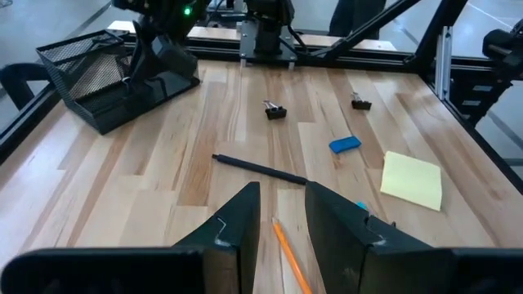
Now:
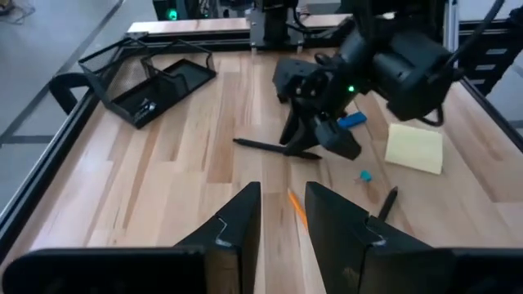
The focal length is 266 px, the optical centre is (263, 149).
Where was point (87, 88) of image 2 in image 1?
[46, 83]
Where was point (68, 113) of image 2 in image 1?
[20, 109]
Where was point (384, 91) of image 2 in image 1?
moved
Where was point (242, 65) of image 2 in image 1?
[229, 76]
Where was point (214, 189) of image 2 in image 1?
[185, 213]
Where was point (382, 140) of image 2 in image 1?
[377, 169]
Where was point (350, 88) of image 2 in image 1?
moved
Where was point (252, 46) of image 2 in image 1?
[241, 57]
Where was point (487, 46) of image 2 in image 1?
[474, 83]
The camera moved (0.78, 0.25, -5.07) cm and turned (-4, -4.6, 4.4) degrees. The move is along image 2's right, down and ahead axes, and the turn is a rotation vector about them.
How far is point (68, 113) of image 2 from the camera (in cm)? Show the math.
Match in image 1: (20, 109)
Lens distortion: small
Corrected for the turn = (20, 109) rotated by (4, 4.6, -4.4) degrees = (52, 110)
Shift in x = 52 - 68 = -16 px
Pixels from centre = 52 - 263 = -211 px
Depth = (focal length * move right - pixels from centre * move ahead) / shift = (266 * 0.78 - (-211) * (-5.07)) / (-16) = (207.48 - 1069.77) / (-16) = -862.29 / (-16) = 53.9 cm
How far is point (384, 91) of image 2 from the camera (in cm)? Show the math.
Match in image 1: it moved, so can't triangulate
Depth ~ 31.1 cm
